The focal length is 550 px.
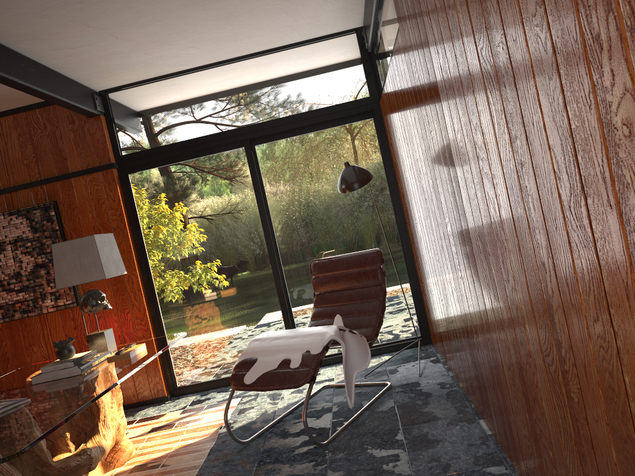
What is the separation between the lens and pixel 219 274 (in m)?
4.48

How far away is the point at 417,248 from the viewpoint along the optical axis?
13.0 ft

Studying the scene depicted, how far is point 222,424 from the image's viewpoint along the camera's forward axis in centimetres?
354

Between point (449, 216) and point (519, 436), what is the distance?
93 cm

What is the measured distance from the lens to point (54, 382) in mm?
2840

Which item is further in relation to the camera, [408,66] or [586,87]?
[408,66]

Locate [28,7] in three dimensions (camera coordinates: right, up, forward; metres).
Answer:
(-1.52, 1.21, 2.89)

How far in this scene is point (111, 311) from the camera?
14.6ft

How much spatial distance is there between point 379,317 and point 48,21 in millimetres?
2636

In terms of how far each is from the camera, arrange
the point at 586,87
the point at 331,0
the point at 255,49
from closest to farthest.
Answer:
1. the point at 586,87
2. the point at 331,0
3. the point at 255,49

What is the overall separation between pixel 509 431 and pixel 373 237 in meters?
2.43

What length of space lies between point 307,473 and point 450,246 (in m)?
1.26

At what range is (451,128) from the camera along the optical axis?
200 cm

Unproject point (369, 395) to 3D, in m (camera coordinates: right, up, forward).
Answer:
(0.33, -1.00, 3.49)

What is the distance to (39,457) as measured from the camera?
8.31 feet

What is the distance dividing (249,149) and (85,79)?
1.32 metres

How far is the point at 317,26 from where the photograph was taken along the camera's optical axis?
412 cm

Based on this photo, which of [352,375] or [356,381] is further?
[356,381]

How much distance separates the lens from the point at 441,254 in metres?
2.91

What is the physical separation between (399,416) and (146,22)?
109 inches

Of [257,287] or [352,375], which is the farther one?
[257,287]

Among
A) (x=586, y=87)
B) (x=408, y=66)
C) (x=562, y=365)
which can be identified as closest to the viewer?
(x=586, y=87)

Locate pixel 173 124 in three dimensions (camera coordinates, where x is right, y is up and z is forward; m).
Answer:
(-1.16, 0.92, 4.46)
